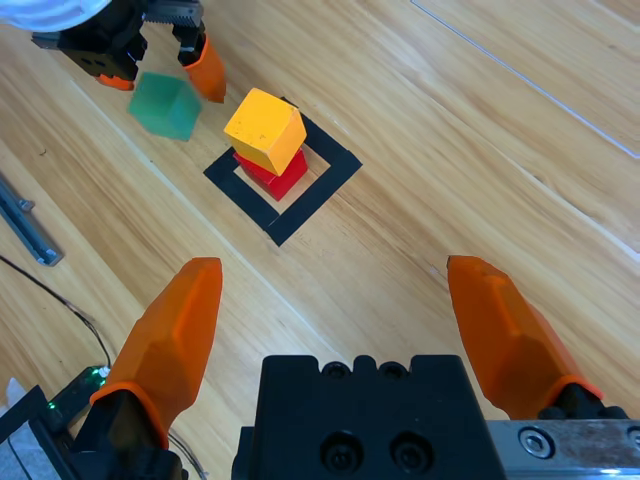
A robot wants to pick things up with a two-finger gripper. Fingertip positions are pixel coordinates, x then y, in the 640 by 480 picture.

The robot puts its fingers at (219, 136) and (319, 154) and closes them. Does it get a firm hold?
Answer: Yes

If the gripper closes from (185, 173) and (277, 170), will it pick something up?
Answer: No

